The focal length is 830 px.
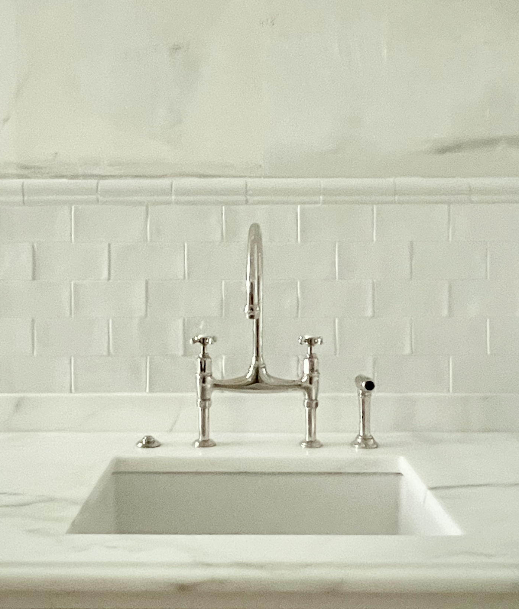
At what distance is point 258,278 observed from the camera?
1455 mm

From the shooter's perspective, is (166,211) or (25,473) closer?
(25,473)

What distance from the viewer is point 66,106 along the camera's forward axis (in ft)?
5.40

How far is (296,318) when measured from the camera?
1637 millimetres

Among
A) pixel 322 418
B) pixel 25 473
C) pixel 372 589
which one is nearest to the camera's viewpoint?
pixel 372 589

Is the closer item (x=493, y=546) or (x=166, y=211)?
(x=493, y=546)

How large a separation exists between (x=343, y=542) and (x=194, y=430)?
701mm

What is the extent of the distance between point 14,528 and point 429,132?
1089 mm

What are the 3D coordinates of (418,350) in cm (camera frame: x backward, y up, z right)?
(-164, -9, 31)

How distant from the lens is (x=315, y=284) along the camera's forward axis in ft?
5.38

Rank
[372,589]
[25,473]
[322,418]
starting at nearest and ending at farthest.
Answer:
1. [372,589]
2. [25,473]
3. [322,418]

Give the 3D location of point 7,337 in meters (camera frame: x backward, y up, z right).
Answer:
(-1.64, -0.07, -0.50)

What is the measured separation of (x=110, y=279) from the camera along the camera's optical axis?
5.38ft

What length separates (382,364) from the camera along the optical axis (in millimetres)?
1637

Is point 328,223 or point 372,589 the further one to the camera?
point 328,223

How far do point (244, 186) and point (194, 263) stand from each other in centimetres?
18

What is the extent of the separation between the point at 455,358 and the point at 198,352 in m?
0.51

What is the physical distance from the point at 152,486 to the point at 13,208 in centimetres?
62

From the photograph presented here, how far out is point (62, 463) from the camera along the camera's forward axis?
1359 millimetres

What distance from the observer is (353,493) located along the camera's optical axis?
1430 mm

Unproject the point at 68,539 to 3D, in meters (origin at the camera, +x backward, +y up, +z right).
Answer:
(-0.95, -0.27, -0.22)

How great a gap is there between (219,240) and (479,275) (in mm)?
515

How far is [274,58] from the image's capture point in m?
1.64
